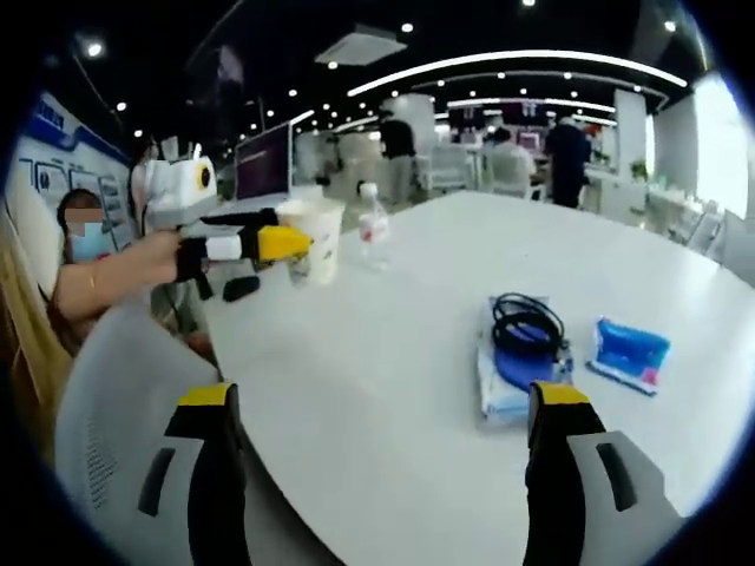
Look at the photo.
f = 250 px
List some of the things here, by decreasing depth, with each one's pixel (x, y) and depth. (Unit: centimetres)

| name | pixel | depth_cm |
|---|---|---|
| white chair | [450, 169] | 272.6 |
| white chair | [507, 173] | 202.7 |
| black monitor | [263, 162] | 67.2 |
| black computer mouse | [238, 288] | 48.9 |
| clear plastic bottle | [374, 226] | 47.7 |
| black coiled cable | [524, 326] | 30.4 |
| white paper cup | [320, 219] | 21.7 |
| blue white tissue pack | [503, 403] | 21.0 |

